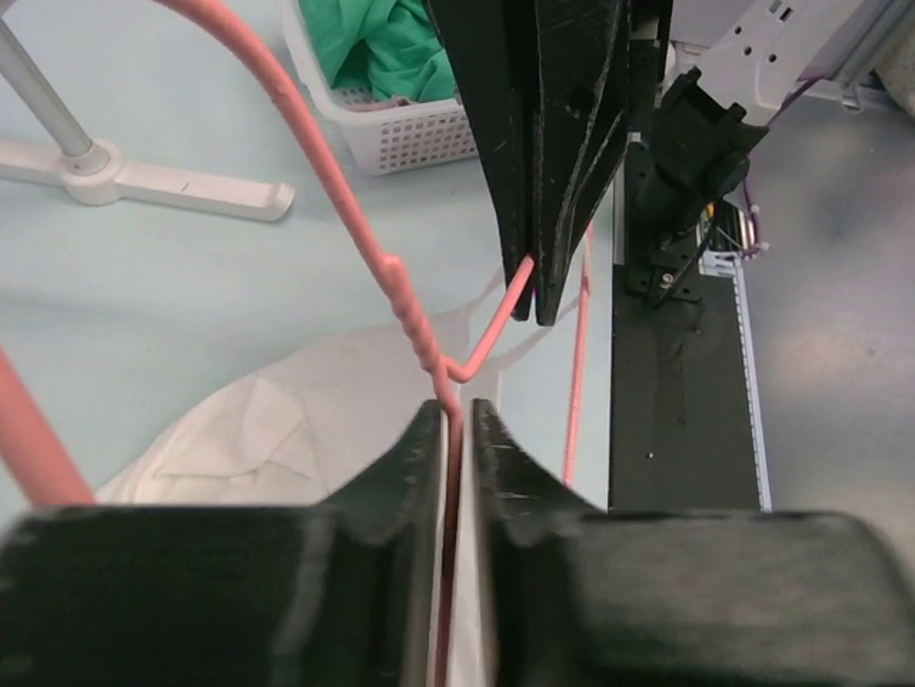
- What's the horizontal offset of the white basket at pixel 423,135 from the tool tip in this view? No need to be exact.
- left: 0.03 m
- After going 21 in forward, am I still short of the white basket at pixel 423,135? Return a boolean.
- false
